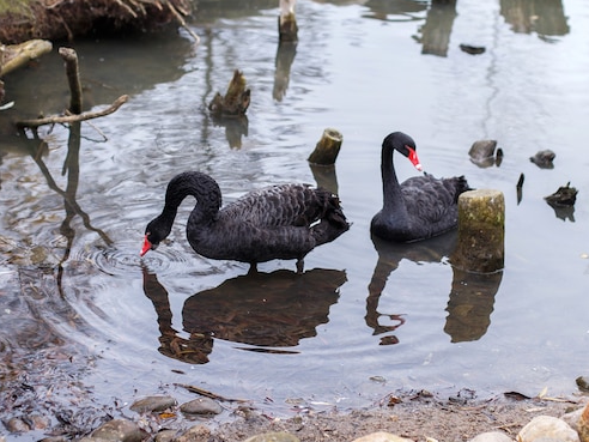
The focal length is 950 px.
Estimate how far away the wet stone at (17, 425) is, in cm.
452.3
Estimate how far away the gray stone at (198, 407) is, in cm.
476.6
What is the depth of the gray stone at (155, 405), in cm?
475.4
